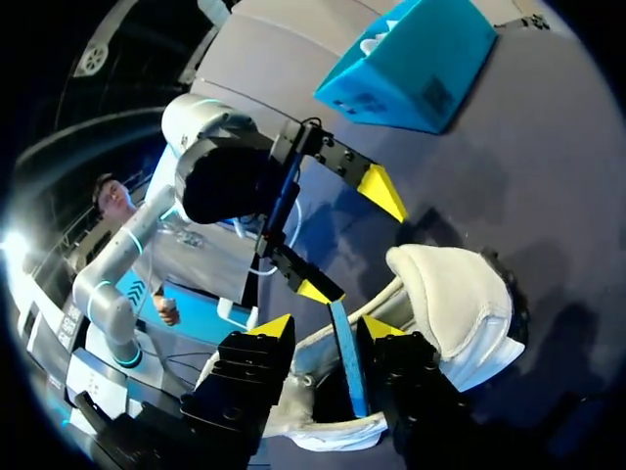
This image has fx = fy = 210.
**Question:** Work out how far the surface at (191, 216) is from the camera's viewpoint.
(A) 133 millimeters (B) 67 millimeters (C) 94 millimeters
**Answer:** (A) 133 millimeters

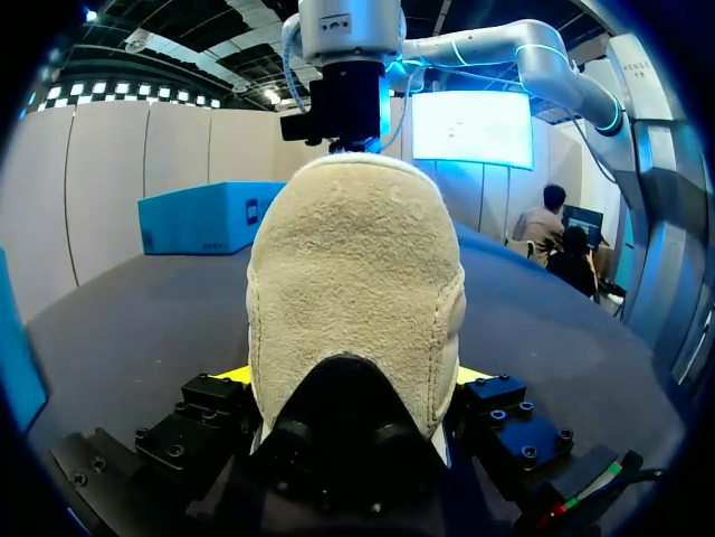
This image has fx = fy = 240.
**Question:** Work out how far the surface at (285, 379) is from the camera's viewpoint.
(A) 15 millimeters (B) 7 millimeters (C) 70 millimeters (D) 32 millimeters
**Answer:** (C) 70 millimeters

